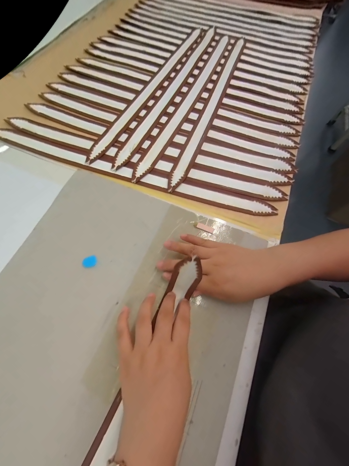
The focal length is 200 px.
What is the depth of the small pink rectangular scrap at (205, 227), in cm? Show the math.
Opposite edges: (194, 224), (213, 232)
Physical span ~ 3.6 cm
Span in the image = sqrt((213 - 194)**2 + (232 - 224)**2) = 21 px
Depth = focal length * physical span / span in the image = 200 * 3.6 / 21 = 34.3 cm
